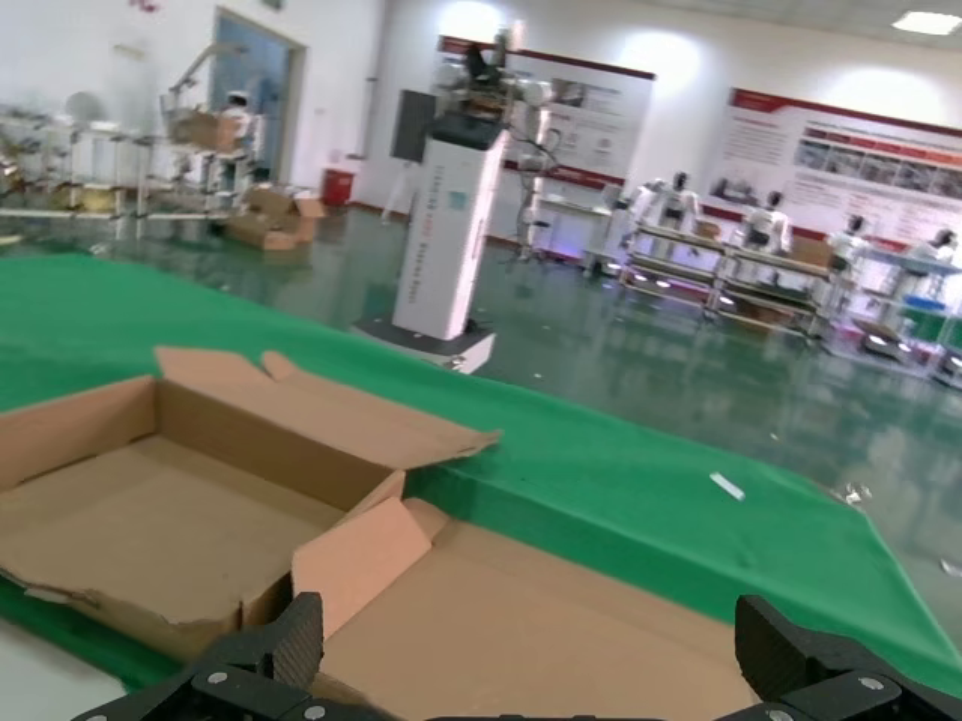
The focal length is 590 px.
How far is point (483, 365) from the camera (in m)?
3.264
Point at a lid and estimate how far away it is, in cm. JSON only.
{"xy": [382, 431], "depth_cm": 58.9}
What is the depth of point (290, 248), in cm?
494.0
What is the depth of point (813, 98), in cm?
567.6
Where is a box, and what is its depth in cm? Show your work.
Location: (278, 221)
Endpoints: (241, 214), (315, 229)
Apparent span = sqrt((315 - 241)^2 + (229 - 214)^2) = 76 px
Real span ≈ 64.4 cm
Distance = focal length * real span / apparent span = 590 * 64.4 / 76 = 499.9 cm
